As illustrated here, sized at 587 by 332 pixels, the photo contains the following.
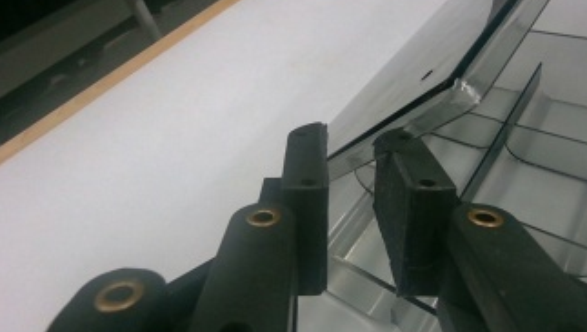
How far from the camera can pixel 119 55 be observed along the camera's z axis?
1.937 metres

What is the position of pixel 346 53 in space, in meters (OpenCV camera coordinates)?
(0.045, -0.096, 0.333)

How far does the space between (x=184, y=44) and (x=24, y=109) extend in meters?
1.844

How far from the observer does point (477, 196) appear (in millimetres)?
201

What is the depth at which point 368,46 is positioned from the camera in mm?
332

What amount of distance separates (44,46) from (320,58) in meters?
1.567

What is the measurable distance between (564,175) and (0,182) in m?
0.387

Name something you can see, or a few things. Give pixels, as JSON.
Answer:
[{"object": "clear lid", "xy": [447, 57]}]

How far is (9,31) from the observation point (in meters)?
1.515

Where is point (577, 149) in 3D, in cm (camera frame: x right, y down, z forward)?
(14.8, -0.9, 19.3)

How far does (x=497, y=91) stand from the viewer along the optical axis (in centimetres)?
25.2

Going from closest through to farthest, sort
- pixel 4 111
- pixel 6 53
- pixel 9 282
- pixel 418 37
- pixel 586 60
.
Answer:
1. pixel 586 60
2. pixel 9 282
3. pixel 418 37
4. pixel 6 53
5. pixel 4 111

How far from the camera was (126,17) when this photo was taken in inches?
67.82

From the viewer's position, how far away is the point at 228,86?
0.340 meters

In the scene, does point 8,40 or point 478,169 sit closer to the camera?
point 478,169

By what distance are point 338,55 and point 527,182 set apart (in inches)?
7.43

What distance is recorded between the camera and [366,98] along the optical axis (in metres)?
0.283

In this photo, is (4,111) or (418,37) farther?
(4,111)
